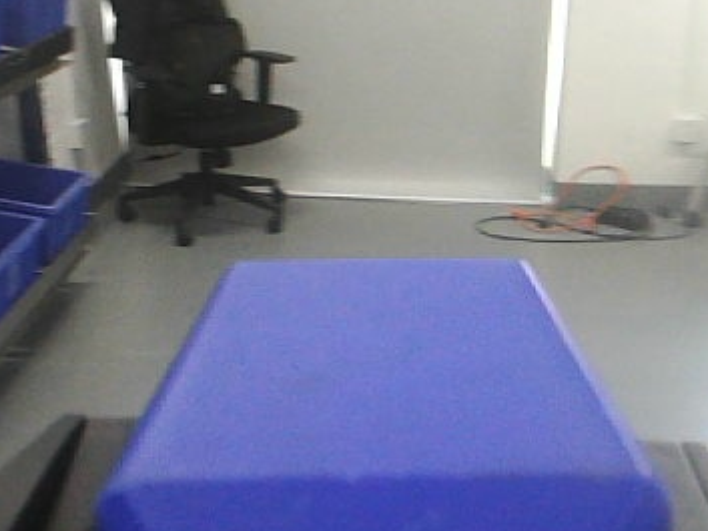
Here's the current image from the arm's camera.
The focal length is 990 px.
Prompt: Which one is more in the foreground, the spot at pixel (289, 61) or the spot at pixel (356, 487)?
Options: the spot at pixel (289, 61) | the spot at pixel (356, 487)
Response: the spot at pixel (356, 487)

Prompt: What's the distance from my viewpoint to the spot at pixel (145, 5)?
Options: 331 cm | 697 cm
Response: 331 cm

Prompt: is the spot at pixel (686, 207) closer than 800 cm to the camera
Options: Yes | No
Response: Yes

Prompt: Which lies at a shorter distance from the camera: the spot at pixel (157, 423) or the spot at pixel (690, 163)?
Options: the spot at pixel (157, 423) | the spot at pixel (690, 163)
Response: the spot at pixel (157, 423)

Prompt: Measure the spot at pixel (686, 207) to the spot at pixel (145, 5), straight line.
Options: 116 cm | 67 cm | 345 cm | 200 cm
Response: 200 cm

